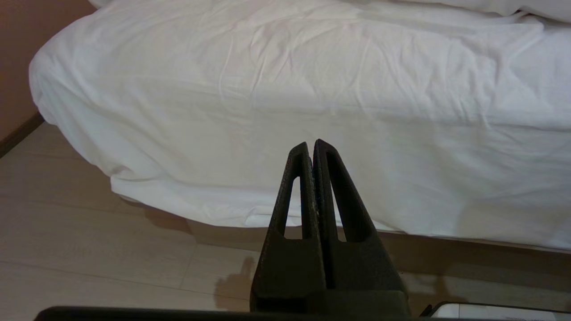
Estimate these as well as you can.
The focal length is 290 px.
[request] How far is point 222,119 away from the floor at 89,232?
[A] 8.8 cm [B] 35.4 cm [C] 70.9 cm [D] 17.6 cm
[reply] C
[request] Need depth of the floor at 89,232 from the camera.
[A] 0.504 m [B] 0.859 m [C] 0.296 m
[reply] B
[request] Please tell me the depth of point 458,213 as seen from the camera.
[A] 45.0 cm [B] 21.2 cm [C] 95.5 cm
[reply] A
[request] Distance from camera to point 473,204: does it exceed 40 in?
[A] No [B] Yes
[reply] A
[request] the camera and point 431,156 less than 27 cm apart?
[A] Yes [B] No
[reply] B
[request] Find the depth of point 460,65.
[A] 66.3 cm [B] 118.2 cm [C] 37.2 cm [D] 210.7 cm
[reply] C
